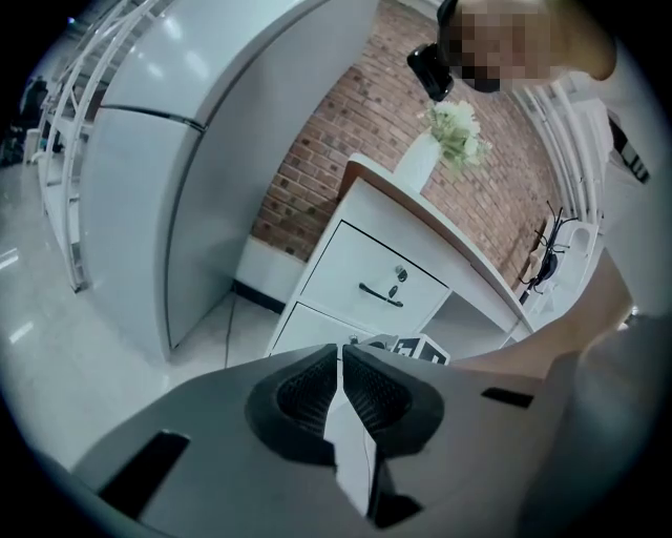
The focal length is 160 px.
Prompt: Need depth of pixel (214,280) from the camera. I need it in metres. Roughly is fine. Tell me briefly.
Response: The z-distance from the camera to pixel (214,280) is 0.55 metres.

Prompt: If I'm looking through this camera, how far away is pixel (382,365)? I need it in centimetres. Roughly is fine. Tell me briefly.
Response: Along the camera's viewing axis, pixel (382,365) is 7 centimetres out.

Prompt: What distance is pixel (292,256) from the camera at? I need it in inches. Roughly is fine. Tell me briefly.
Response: Pixel (292,256) sits 32 inches from the camera.

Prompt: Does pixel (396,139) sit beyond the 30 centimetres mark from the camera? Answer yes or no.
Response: yes

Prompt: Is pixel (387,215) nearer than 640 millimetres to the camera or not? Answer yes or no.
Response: yes

